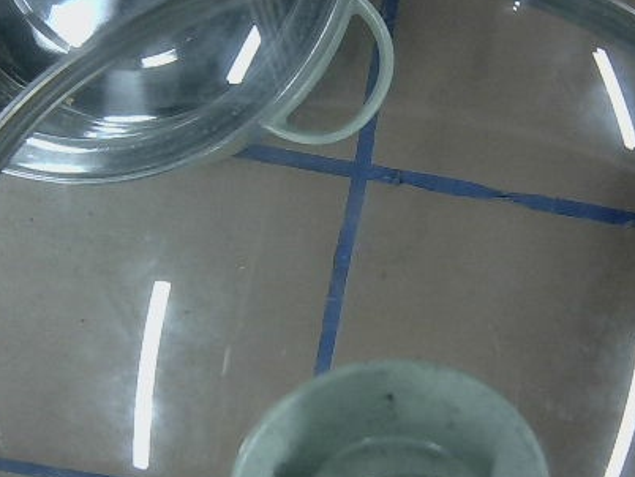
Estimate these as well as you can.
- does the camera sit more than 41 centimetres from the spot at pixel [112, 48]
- no
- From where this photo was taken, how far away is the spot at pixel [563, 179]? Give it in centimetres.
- roughly 45.7 centimetres
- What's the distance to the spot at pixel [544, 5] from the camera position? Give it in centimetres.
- roughly 18.6 centimetres
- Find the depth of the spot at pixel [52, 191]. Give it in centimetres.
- roughly 46.0 centimetres
